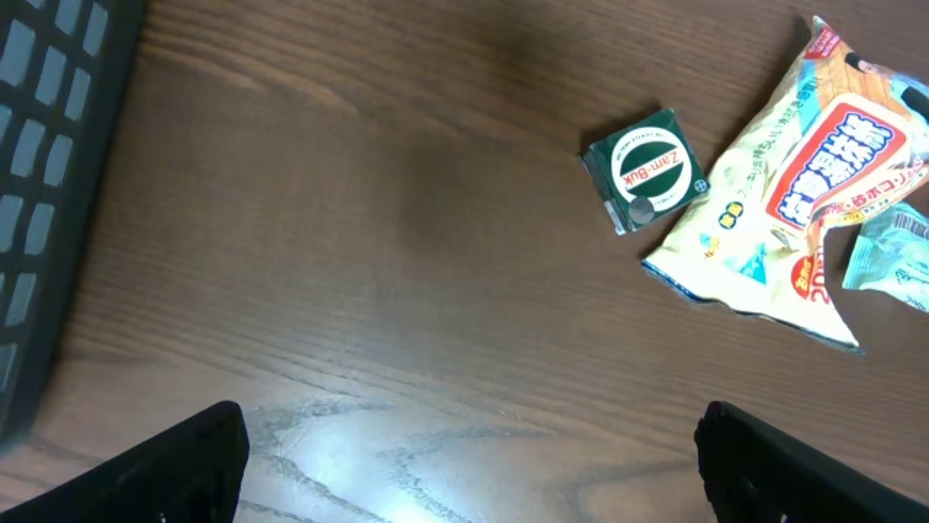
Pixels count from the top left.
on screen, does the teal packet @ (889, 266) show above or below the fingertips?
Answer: above
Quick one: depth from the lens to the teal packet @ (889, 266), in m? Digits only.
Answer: 0.342
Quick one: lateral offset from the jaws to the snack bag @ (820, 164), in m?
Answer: right by 0.220
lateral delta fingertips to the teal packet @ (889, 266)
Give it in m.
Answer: right by 0.309
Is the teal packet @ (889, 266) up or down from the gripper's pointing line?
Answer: down
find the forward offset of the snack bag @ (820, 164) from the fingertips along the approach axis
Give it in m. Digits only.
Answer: 0.217
